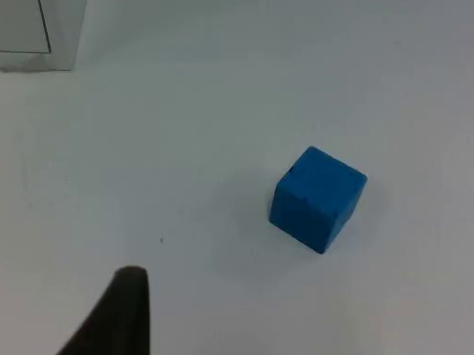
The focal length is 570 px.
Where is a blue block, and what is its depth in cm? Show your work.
Position in the image: (317, 197)
Endpoints: (291, 235), (339, 160)
Size in pixels = √((339 - 291)² + (235 - 160)²) = 89 px
True size ≈ 6.8 cm
Distance from the camera = focal length · true size / size in pixels = 570 · 6.8 / 89 = 43.6 cm
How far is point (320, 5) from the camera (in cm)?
63.7
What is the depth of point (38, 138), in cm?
50.8
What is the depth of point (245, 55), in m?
0.58
